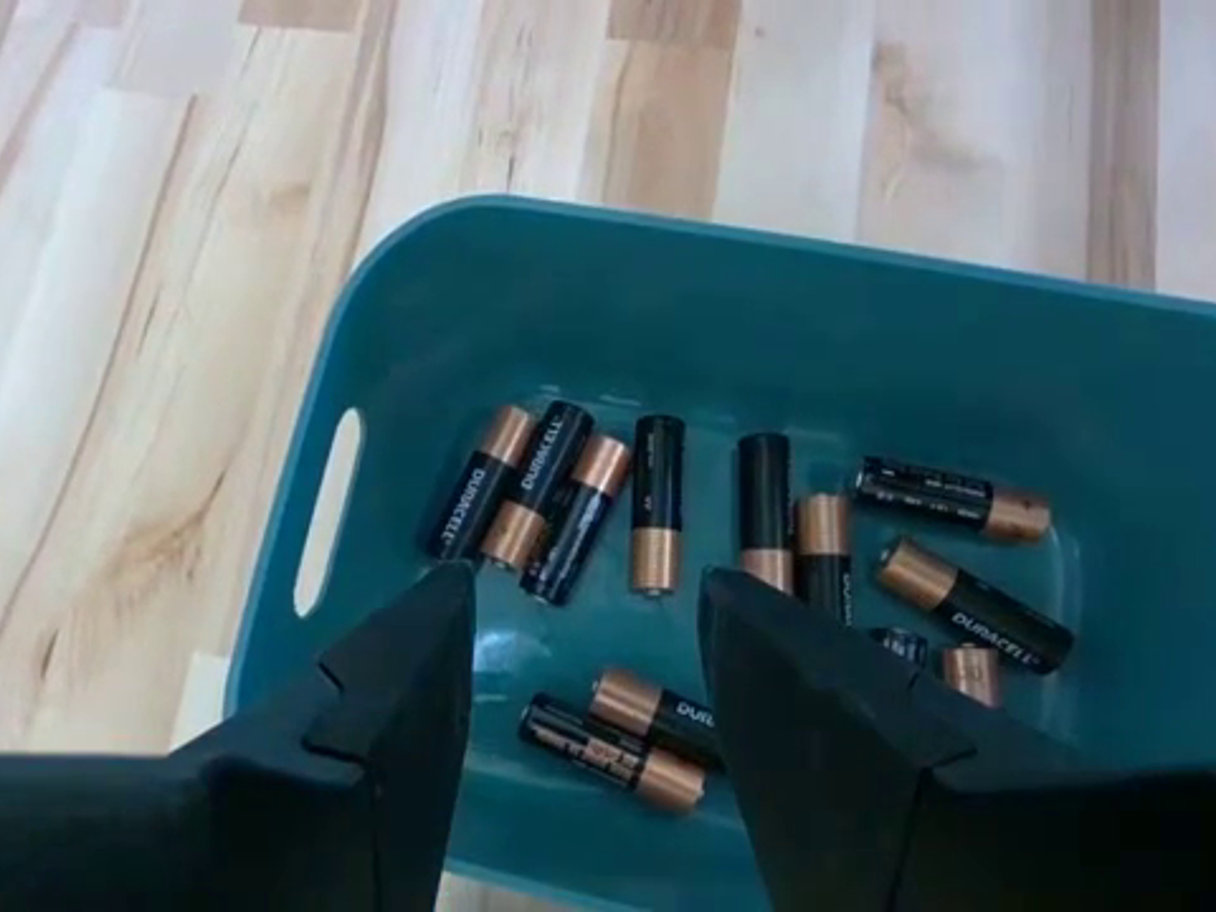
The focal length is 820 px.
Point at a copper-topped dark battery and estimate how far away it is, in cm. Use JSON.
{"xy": [999, 621], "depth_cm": 21.0}
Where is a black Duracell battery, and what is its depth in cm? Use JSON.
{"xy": [492, 464], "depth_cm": 22.9}
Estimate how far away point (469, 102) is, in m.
0.275
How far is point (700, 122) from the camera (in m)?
0.265
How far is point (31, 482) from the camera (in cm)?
25.8
